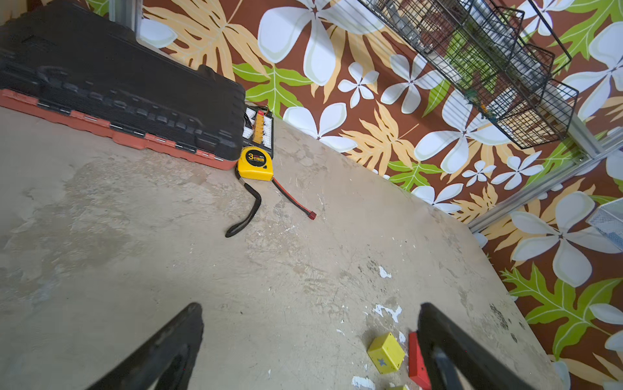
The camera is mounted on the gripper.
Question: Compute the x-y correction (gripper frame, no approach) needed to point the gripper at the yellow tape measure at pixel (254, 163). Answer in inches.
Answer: left: 3.5in; down: 1.3in

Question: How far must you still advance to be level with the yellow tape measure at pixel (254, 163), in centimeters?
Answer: 28.2cm

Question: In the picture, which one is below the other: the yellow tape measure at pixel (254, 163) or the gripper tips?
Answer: the gripper tips

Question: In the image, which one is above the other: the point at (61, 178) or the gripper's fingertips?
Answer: the point at (61, 178)

